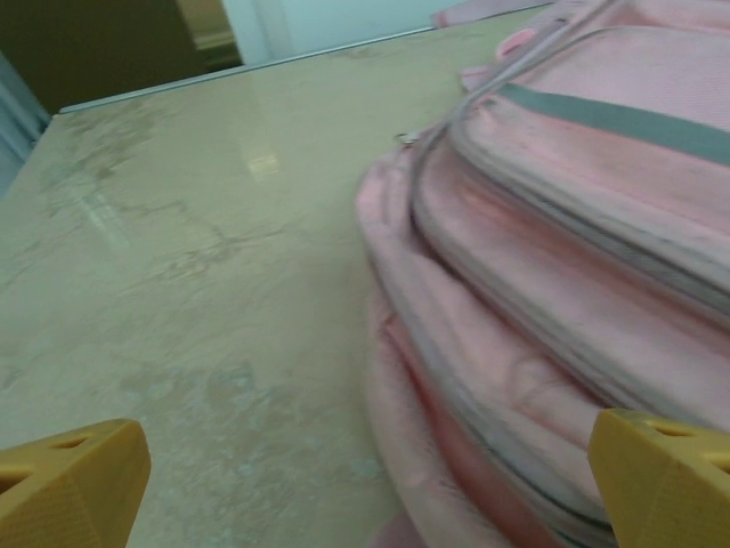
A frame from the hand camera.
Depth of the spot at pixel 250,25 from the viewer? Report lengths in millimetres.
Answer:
The depth is 509 millimetres.
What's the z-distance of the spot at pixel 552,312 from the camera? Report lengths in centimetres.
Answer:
About 14.8 centimetres from the camera.
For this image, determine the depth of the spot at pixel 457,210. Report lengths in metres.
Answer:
Close to 0.189 metres.
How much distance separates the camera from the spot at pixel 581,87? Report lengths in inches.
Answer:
Roughly 8.0 inches.
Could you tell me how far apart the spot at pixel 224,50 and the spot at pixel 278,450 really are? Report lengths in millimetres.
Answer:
About 492 millimetres.
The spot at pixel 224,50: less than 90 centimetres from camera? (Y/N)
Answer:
Y
